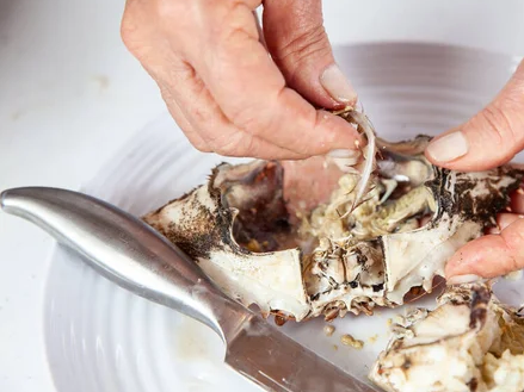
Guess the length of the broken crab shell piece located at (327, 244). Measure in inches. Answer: 5.3
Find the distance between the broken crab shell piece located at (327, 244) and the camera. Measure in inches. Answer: 16.5
